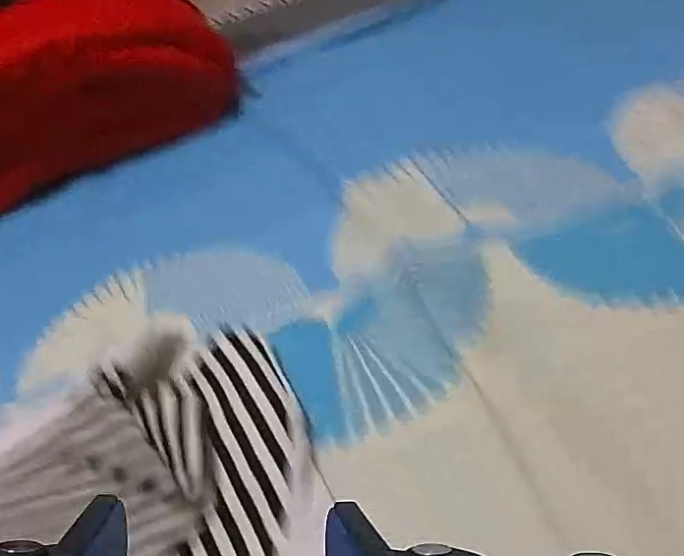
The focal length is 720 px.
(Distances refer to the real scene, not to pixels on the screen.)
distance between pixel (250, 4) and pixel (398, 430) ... 45 inches
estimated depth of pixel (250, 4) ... 55 inches
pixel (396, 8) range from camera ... 47 inches
